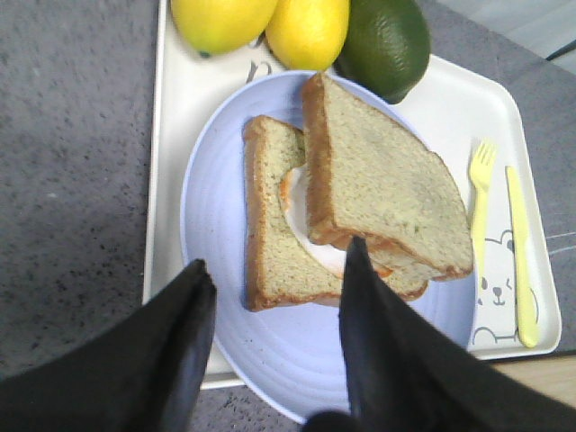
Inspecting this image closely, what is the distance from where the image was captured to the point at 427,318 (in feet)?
1.024

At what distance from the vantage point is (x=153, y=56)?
0.275m

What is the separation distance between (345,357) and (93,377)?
7.2 centimetres

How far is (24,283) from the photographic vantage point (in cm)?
21.1

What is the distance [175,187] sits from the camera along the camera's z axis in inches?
10.31

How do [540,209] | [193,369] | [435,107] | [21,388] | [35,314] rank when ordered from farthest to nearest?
[540,209]
[435,107]
[35,314]
[193,369]
[21,388]

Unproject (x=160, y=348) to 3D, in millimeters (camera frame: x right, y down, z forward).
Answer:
(-22, 27, 78)

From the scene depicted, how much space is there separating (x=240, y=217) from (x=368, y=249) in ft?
0.259

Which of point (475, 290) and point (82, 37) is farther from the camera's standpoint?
point (475, 290)

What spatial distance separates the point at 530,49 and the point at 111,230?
546 millimetres

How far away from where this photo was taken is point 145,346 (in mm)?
76

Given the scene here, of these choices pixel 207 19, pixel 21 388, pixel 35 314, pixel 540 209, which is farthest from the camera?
pixel 540 209

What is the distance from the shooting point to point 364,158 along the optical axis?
0.260 metres

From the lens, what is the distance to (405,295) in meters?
0.290

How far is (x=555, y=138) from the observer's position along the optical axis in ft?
1.737

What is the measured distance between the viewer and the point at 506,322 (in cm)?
38.3

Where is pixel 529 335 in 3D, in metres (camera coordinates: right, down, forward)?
(0.207, 0.119, 0.382)

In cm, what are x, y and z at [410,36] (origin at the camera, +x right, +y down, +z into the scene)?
(8.6, -11.2, 31.2)

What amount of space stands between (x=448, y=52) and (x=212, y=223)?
32.6cm

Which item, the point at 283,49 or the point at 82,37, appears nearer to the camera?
the point at 82,37

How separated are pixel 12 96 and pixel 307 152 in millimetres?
156

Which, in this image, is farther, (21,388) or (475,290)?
(475,290)

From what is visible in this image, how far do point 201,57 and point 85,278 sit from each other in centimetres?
15.4
